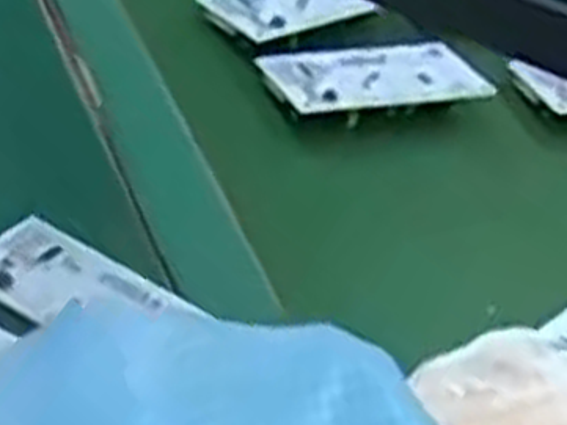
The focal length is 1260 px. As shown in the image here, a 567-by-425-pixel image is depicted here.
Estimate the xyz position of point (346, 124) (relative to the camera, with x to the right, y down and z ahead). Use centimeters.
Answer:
(3.3, -4.6, 66.8)

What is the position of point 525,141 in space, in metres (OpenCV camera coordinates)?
(0.129, -0.038, 0.698)

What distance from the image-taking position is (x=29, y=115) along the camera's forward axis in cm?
119.1

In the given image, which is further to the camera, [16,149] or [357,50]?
[16,149]

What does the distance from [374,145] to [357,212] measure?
0.130 ft

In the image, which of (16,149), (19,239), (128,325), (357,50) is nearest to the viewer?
(128,325)

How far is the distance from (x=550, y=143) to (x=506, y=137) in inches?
0.95

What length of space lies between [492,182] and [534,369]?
0.247 m

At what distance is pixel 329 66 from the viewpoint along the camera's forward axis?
65.7 centimetres

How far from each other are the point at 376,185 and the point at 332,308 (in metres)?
0.074

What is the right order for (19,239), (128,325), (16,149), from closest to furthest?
(128,325), (19,239), (16,149)

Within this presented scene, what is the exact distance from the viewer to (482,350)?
1.572ft

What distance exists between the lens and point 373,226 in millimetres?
702

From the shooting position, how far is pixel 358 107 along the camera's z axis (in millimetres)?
637

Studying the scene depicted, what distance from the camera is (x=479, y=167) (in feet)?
2.302

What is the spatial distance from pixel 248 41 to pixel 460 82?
11.2 cm

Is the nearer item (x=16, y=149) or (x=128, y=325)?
(x=128, y=325)

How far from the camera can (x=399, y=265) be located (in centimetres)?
71.3

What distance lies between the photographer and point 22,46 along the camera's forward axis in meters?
1.147

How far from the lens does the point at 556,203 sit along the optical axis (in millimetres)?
709

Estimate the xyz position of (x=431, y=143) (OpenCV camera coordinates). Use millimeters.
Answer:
(79, -37, 691)

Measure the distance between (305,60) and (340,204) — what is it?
0.275 feet
